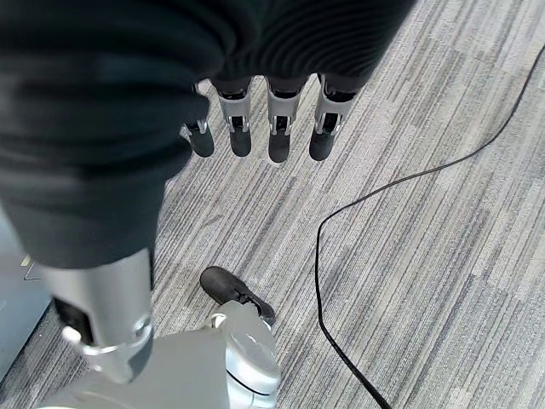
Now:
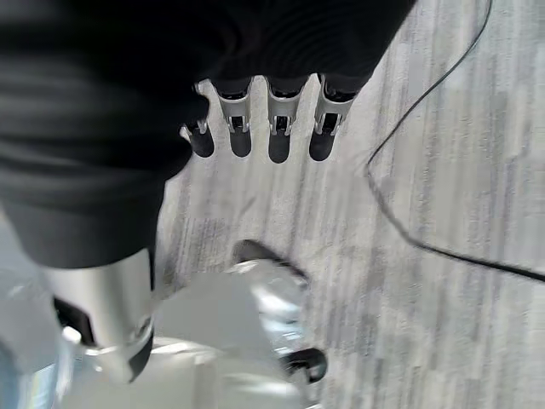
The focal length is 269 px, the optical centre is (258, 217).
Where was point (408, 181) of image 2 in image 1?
[369, 259]
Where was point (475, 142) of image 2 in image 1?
[443, 248]
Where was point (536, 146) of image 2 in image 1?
[497, 274]
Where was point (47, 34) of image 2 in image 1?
on the gripper
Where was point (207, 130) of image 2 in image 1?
on the gripper
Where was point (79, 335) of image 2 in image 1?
on the gripper
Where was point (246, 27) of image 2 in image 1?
on the gripper
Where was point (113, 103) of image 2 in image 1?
on the gripper
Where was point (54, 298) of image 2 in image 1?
on the gripper
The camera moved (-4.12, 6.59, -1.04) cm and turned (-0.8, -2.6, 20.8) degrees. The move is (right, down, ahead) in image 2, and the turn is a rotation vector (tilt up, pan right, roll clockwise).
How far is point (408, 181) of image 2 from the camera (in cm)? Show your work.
Match in image 1: (369, 259)
Lens distortion: small
Without the rotation = (369, 259) rotated by (0.8, 2.6, -20.8) degrees = (390, 211)
Disparity in y = 211 - 181 = 30 px
Pixels from centre = 211 - 217 = -6 px
Depth = (focal length * move down - pixels from centre * move ahead) / disparity = (269 * 6.59 - (-6) * (-1.04)) / 30 = (1772.71 - 6.24) / 30 = 1766.47 / 30 = 58.9 cm
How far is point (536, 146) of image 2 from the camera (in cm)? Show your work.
Match in image 1: (497, 274)
Lens distortion: small
Without the rotation = (497, 274) rotated by (0.8, 2.6, -20.8) degrees = (524, 178)
Disparity in y = 178 - 146 = 32 px
Pixels from centre = 178 - 217 = -39 px
Depth = (focal length * move down - pixels from centre * move ahead) / disparity = (269 * 6.59 - (-39) * (-1.04)) / 32 = (1772.71 - 40.56) / 32 = 1732.15 / 32 = 54.1 cm
